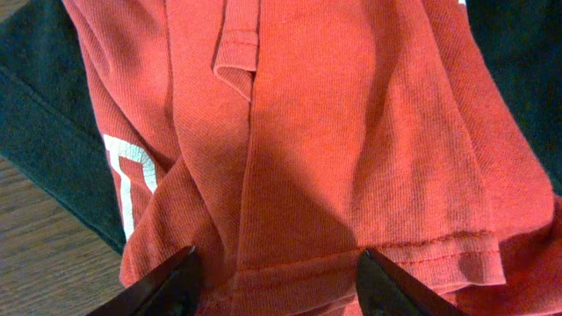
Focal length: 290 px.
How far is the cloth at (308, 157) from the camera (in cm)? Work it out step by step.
Real span: about 14.9 cm
Opposite edges: (108, 157), (534, 157)
Span in the image = 534 - 108 = 426 px
Distance from the camera = focal length * real span / span in the image = 290 * 14.9 / 426 = 10.1 cm
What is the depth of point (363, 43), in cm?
10.7
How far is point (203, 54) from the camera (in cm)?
10.2
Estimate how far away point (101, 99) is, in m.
0.10
